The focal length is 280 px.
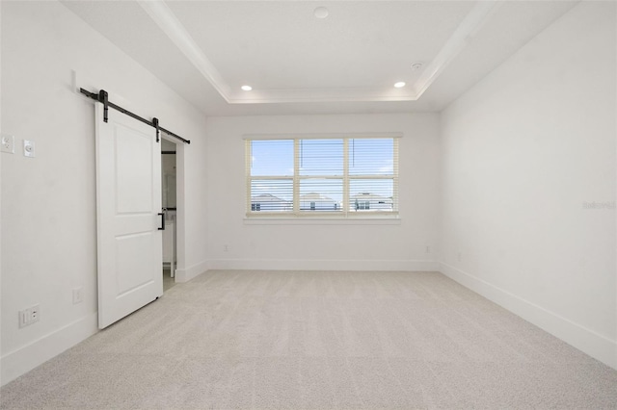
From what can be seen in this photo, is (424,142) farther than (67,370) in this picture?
Yes

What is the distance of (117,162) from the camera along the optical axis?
2699 millimetres

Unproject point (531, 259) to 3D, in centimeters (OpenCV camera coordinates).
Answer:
(213, 52, 270)

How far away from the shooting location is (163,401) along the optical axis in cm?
158

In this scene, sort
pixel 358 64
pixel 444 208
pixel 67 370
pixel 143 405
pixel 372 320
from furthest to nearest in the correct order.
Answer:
1. pixel 444 208
2. pixel 358 64
3. pixel 372 320
4. pixel 67 370
5. pixel 143 405

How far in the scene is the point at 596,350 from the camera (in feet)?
6.69

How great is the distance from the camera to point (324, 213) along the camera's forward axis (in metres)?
4.98

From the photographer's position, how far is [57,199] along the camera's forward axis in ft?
7.00

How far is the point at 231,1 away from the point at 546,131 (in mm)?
2961

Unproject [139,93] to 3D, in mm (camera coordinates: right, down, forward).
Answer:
(-1869, -1230, 3123)

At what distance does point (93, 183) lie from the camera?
249 centimetres

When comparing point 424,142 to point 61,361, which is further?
point 424,142

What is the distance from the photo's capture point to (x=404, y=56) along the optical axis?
10.7 ft

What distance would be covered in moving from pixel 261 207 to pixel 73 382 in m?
3.50

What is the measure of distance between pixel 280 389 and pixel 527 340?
206 centimetres

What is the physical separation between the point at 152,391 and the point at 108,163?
77.8 inches

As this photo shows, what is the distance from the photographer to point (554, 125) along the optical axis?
2.43 metres

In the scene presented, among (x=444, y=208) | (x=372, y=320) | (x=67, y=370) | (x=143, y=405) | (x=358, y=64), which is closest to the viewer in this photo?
(x=143, y=405)

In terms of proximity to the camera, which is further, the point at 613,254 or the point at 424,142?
the point at 424,142

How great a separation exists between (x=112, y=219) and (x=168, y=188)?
2652 mm

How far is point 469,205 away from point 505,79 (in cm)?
157

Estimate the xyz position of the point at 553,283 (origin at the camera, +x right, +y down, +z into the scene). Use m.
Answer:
(2.13, 0.68, 2.45)

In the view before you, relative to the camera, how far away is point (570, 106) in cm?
228
